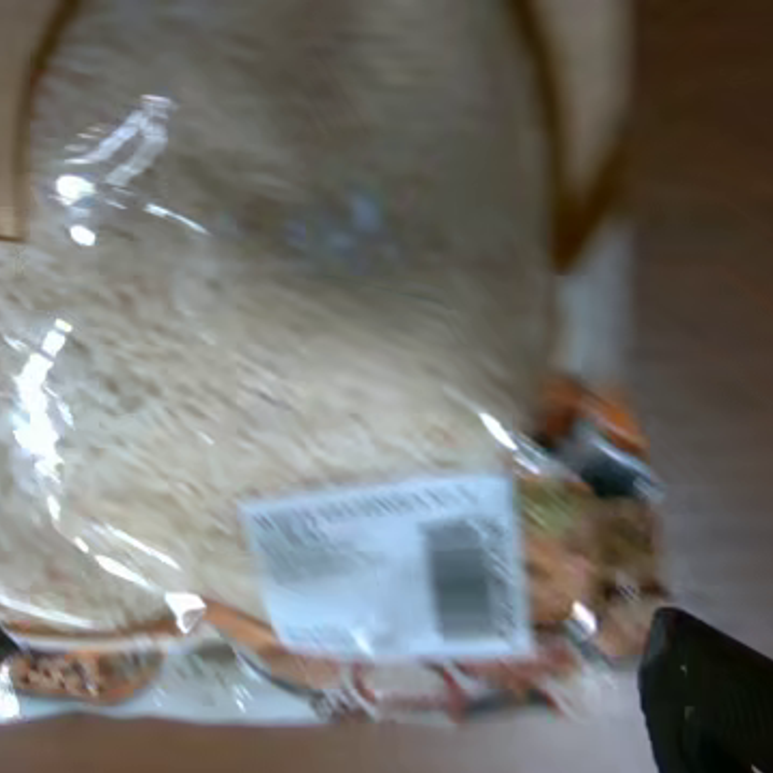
what's the side-to-side gap from the fingers to the white label seen at (388, 560)
In inches, please. right 0.6
Determine if the end effector, advanced 3 inches along its pointing direction, would still be short of the white label seen at (388, 560). Return a boolean. false
